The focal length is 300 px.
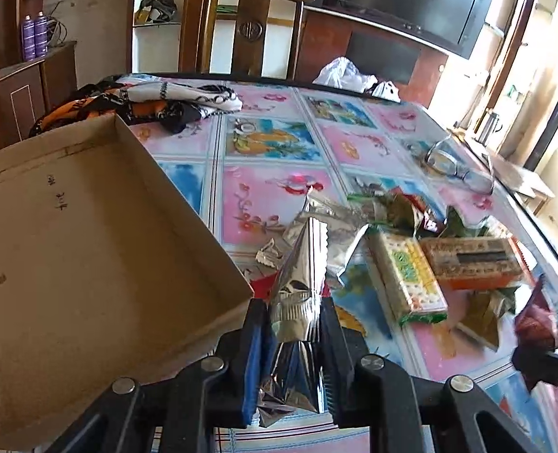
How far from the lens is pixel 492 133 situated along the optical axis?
1842 millimetres

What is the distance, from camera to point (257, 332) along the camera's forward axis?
98 mm

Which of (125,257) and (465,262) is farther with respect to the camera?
(465,262)

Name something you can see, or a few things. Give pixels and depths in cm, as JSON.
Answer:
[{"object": "box", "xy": [68, 261], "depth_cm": 19.5}, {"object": "silver pouch", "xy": [301, 284], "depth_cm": 11.1}]

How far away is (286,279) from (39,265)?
0.214 m

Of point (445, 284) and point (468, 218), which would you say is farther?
point (468, 218)

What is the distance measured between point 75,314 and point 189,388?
0.520 ft

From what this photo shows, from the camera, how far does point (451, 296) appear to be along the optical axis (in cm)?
24.8

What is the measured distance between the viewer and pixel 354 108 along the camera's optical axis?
22.42 inches

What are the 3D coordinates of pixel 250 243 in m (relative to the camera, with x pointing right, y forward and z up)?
(-0.025, 0.258, -0.015)

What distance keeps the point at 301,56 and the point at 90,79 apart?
120.4 cm

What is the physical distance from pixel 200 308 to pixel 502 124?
2.591 meters

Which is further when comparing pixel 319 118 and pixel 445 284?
pixel 319 118

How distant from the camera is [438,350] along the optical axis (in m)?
0.205

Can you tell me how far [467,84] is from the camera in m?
1.762

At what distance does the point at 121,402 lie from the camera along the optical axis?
0.060m

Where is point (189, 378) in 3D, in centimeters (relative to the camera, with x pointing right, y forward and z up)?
(-2.6, 7.3, -4.3)

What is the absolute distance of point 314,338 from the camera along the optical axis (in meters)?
0.098
